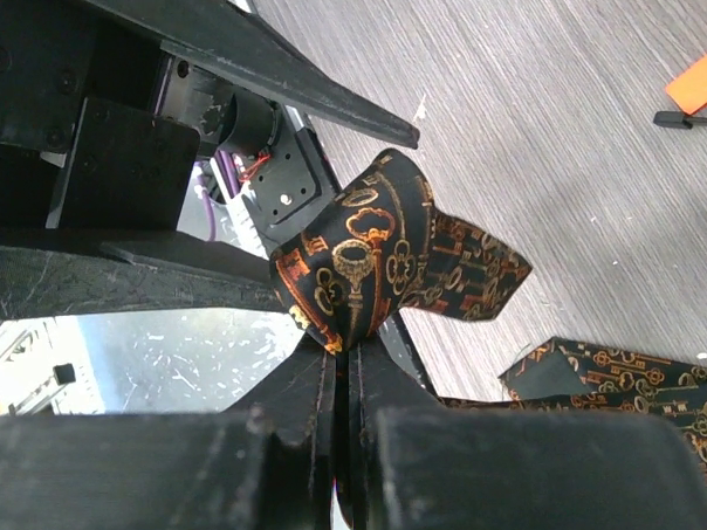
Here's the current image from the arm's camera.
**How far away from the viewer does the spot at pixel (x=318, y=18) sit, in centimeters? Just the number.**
48.8

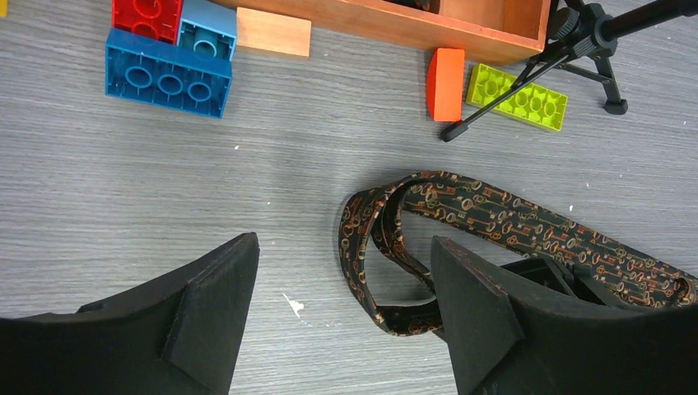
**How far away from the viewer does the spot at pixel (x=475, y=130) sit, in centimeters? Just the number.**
30.7

